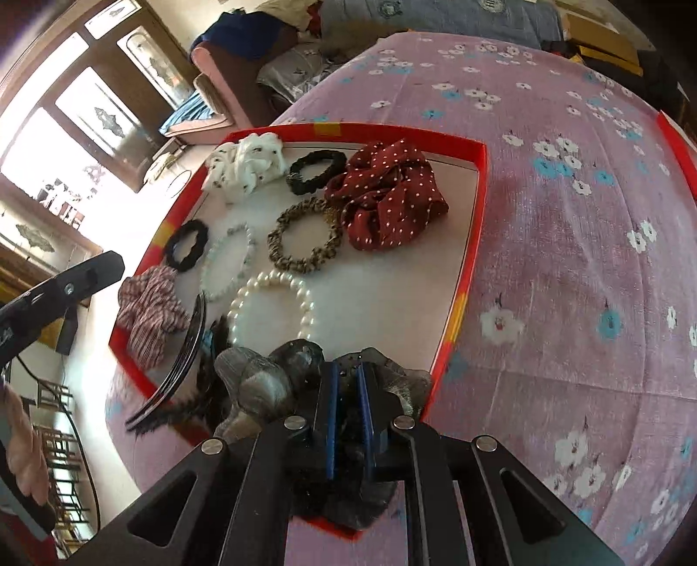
If you measured straight from the surface at x=197, y=138 to the surface at x=409, y=144 with a ruler, what would you get in millimeters?
approximately 2597 mm

Less than 1000 mm from the camera: is that where the surface at x=197, y=138 is?
nope

depth from camera for the surface at x=470, y=109
(Unit: millimeters)
approximately 206 mm

How much distance separates the camera from the surface at x=409, y=144 in millimeters?
approximately 151 mm

